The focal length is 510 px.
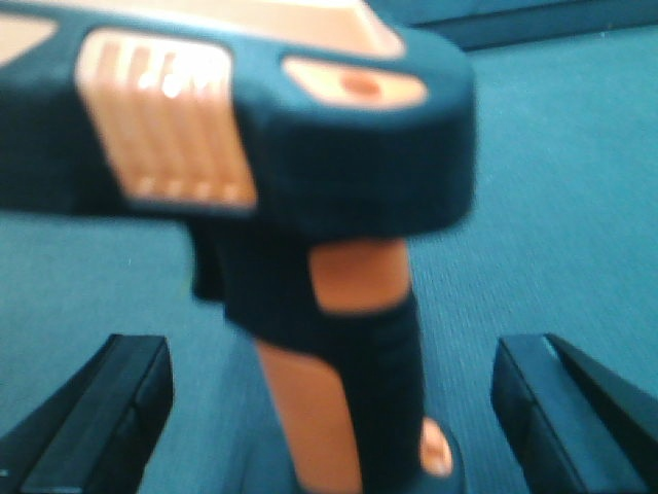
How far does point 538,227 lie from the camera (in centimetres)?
32.6

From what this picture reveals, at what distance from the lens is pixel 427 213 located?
8.1 cm

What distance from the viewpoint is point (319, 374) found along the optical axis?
4.22 inches

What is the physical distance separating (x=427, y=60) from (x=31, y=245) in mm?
390

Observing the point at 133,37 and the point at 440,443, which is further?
the point at 440,443

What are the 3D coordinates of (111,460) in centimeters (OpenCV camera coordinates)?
(-3.3, 3.5, 7.8)

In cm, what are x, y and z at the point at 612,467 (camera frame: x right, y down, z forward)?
(4.1, 3.4, 7.4)

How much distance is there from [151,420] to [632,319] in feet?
0.787

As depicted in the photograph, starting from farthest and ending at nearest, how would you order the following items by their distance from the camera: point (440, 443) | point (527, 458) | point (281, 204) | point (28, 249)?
1. point (28, 249)
2. point (440, 443)
3. point (527, 458)
4. point (281, 204)

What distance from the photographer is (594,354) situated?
23.6 centimetres

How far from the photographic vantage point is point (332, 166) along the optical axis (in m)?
0.074

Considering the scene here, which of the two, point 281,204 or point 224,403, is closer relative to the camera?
point 281,204

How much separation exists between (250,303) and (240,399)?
0.533 feet

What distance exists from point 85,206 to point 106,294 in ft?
0.922

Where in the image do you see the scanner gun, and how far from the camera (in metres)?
(309, 206), 0.065 metres

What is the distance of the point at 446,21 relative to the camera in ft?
2.096

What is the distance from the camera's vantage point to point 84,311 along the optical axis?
0.311 meters

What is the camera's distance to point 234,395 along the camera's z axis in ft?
0.793
